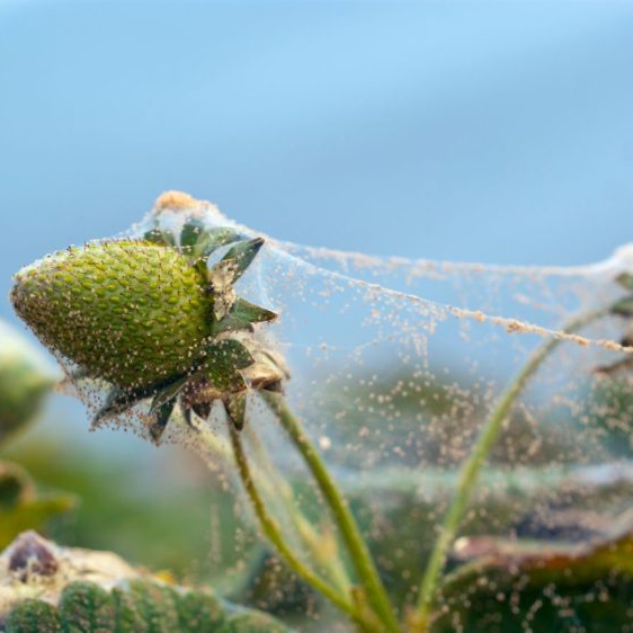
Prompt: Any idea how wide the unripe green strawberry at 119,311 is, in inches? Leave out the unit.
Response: 0.6

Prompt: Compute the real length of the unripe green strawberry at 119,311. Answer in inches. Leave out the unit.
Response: 0.8

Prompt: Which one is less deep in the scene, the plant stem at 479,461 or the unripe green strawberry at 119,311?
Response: unripe green strawberry

